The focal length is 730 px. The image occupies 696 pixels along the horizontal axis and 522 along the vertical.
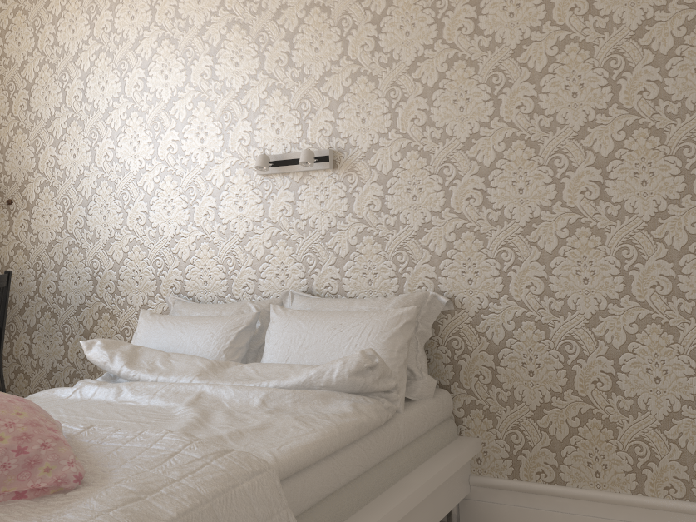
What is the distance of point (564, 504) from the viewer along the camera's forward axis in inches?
91.4

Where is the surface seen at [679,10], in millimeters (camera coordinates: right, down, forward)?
(976, -733, 2085)

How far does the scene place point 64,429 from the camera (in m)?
1.70

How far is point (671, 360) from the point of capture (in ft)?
7.08

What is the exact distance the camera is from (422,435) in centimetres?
227

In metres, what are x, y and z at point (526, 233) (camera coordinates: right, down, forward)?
(0.57, -0.09, 2.34)

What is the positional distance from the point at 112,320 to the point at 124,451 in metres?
1.79

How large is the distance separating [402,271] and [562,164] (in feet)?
2.14

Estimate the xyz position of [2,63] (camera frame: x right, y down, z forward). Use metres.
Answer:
(-1.69, -0.96, 3.54)

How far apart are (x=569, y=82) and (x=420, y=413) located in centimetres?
112

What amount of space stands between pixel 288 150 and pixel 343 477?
1.33m

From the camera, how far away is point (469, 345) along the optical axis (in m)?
2.45

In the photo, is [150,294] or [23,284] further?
[23,284]

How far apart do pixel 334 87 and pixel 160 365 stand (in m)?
1.14

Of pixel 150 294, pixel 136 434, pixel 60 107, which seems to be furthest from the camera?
pixel 60 107

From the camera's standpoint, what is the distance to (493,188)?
2.38 meters

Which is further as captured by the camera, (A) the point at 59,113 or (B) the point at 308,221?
(A) the point at 59,113

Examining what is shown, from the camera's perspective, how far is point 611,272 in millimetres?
2222

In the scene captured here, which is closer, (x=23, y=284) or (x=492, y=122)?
(x=492, y=122)

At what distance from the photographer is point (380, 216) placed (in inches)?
102

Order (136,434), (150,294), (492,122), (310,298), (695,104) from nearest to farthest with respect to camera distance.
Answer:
(136,434)
(695,104)
(492,122)
(310,298)
(150,294)

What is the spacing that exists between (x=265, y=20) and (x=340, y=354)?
1.35m

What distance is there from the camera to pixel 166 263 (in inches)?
121
